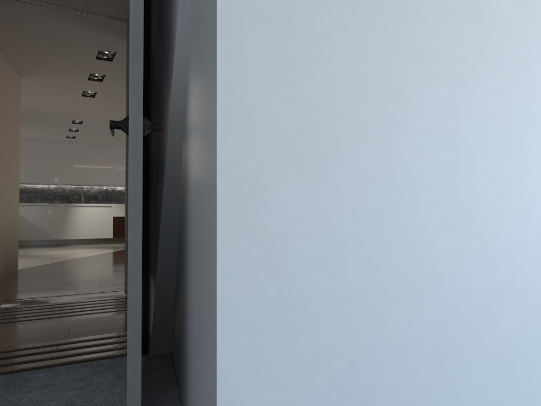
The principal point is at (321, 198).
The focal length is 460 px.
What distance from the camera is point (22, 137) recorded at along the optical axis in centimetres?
1062

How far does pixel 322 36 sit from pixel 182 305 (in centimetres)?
113

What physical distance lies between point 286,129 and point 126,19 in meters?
4.04

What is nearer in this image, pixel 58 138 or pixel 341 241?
pixel 341 241

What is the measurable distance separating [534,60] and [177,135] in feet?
3.88

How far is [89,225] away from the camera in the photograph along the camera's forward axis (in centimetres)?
1136

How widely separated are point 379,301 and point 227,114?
1.72 feet

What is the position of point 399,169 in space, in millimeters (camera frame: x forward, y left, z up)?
(1084, -182, 66)

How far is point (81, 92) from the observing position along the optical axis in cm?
683

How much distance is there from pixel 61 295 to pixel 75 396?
2.62m

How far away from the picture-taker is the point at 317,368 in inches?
38.9

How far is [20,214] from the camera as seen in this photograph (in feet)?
34.9

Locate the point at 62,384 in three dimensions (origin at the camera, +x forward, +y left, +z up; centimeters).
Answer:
(187, 105, -75)

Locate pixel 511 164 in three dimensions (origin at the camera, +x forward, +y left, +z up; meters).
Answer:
(1.22, -0.50, 0.09)

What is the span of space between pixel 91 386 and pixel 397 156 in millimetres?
1574

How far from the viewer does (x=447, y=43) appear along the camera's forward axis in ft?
3.77

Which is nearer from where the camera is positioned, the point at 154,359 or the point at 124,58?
the point at 154,359

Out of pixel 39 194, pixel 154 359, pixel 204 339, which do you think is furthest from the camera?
pixel 39 194

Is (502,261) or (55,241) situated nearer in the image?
(502,261)

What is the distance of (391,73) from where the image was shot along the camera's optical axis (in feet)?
3.56

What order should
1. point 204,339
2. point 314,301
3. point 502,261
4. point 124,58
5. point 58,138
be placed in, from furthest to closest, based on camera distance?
point 58,138
point 124,58
point 502,261
point 204,339
point 314,301

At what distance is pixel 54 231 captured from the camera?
11.0 m

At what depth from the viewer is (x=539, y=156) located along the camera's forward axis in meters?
1.26
